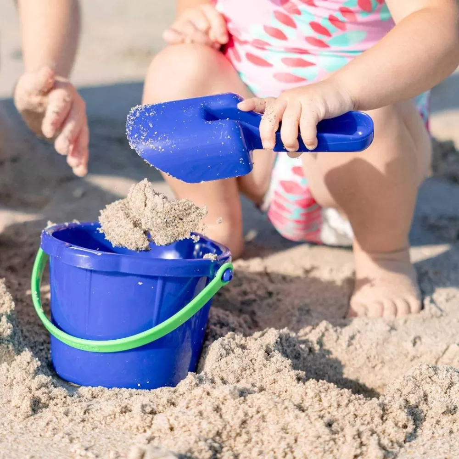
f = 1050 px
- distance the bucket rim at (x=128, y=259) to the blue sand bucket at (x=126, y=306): 47 millimeters
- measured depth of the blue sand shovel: 870 millimeters
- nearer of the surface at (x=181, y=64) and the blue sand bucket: the blue sand bucket
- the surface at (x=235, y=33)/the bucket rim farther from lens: the surface at (x=235, y=33)
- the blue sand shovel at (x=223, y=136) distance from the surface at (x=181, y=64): 240 millimeters
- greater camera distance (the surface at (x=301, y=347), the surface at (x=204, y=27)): the surface at (x=204, y=27)
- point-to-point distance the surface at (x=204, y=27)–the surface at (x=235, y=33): 35 millimeters
